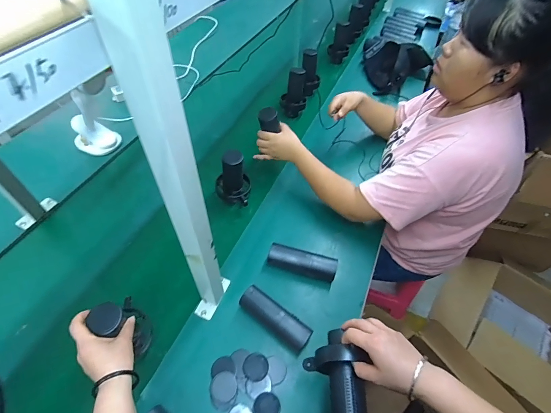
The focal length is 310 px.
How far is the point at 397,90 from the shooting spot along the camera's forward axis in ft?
4.040

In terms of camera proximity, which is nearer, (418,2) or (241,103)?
(241,103)

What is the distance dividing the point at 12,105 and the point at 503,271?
69.07 inches

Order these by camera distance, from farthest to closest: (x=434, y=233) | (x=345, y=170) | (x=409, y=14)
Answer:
1. (x=409, y=14)
2. (x=345, y=170)
3. (x=434, y=233)

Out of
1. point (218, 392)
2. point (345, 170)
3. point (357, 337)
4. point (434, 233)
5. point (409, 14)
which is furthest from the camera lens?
point (409, 14)

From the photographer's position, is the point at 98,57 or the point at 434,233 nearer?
the point at 98,57

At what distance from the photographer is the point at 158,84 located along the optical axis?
0.274 meters

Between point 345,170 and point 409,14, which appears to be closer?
point 345,170

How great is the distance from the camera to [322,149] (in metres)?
1.048

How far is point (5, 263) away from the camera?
2.463 feet

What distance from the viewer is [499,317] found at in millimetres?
1463

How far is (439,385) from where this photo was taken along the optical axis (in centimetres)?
39.7

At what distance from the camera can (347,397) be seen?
45.8cm

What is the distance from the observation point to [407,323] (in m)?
1.021

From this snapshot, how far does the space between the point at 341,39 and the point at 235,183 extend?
909 millimetres

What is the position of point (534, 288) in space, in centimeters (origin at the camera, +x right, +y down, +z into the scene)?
(116.3, 36.7, 138.2)

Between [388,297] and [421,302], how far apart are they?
0.616ft

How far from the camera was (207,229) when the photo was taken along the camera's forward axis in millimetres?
497

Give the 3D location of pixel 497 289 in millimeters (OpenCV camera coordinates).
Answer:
(1092, 408, 1512)

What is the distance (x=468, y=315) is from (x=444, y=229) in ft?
2.380

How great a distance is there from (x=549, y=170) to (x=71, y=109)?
5.893ft

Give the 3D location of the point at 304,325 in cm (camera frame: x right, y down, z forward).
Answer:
(6.2, 25.2, 64.7)

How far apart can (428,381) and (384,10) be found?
1931mm
